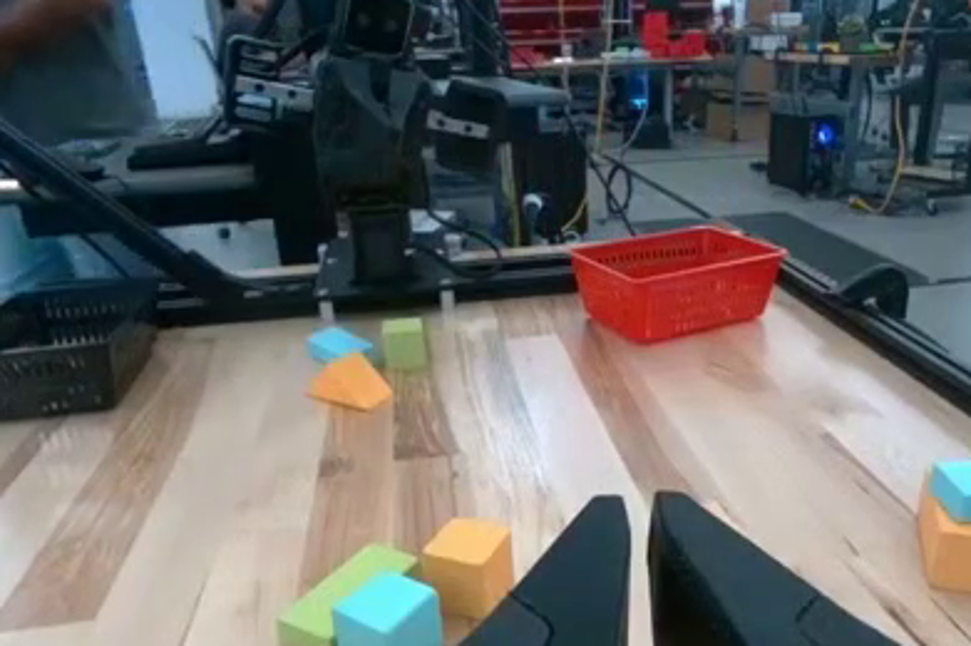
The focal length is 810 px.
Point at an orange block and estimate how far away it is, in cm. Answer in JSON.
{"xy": [465, 562], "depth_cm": 33.9}
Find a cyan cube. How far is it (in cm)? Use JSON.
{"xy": [388, 614], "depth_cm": 31.1}
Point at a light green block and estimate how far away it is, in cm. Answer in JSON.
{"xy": [306, 632], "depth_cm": 32.5}
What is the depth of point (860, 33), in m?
4.46
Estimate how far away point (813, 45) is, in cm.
459.7
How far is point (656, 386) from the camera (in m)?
0.57
